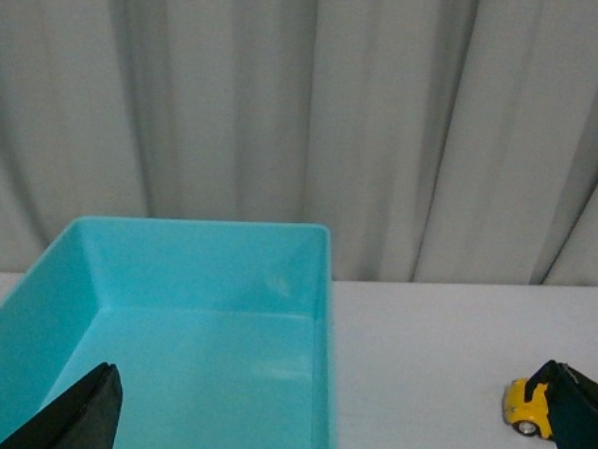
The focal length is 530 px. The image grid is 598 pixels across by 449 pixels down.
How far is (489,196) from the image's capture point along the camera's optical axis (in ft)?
1.727

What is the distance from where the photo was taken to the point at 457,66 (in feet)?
1.581

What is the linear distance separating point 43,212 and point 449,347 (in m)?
0.440

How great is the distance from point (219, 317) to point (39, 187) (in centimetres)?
23.1

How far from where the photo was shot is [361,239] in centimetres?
56.5

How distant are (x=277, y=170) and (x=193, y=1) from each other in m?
0.169

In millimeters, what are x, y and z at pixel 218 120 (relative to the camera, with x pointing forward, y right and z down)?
(481, -74, -94)

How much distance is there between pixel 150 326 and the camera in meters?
0.499

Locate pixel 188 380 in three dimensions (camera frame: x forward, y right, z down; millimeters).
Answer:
(438, -95, 133)

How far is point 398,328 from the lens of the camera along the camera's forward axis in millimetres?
518

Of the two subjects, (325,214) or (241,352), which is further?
(325,214)

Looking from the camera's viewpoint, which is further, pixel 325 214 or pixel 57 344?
pixel 325 214

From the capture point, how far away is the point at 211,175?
0.511 metres

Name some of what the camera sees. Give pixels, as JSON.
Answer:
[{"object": "teal bin", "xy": [186, 264]}]

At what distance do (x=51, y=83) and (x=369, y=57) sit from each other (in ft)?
0.936

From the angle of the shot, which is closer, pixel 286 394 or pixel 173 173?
pixel 286 394

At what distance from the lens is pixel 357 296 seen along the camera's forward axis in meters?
0.565

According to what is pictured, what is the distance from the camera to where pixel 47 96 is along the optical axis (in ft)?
1.581
